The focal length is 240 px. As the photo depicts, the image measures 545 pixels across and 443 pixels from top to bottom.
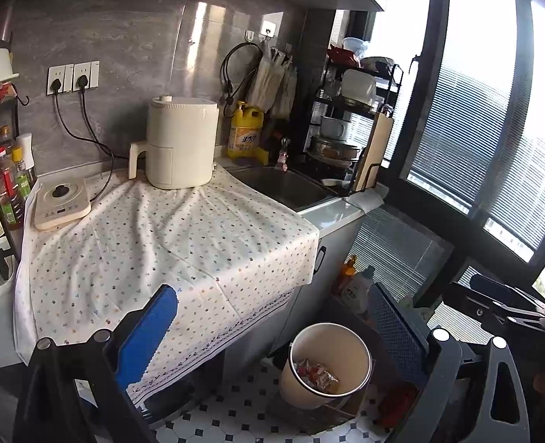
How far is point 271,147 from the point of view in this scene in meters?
1.055

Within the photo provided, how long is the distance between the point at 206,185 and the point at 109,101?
17.48 inches

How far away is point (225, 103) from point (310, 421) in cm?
137.0

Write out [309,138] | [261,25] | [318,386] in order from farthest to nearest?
1. [309,138]
2. [261,25]
3. [318,386]

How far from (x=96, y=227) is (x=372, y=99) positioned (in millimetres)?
972

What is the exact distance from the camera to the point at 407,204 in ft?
3.013

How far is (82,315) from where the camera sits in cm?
27.5

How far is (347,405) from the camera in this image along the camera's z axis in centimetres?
72.8

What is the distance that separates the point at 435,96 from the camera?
0.697 meters

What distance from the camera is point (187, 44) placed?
629 millimetres

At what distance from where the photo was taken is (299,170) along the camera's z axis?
1.007m

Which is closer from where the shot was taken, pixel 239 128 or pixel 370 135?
pixel 370 135

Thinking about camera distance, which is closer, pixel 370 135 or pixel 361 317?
pixel 370 135

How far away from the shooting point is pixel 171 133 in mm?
567

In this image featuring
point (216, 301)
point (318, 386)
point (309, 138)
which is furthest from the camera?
point (309, 138)

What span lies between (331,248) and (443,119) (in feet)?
2.277

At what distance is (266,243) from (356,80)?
2.236 ft

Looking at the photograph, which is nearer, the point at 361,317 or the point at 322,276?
the point at 322,276

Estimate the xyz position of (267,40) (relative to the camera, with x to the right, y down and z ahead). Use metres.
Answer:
(-0.019, -0.776, 0.818)

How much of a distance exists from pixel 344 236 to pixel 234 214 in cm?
44.1

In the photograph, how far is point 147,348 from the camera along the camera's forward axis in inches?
3.12

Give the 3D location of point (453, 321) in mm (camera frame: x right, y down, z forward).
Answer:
(863, 478, 823)

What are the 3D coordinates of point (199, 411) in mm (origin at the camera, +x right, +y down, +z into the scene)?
(-346, 914, 843)
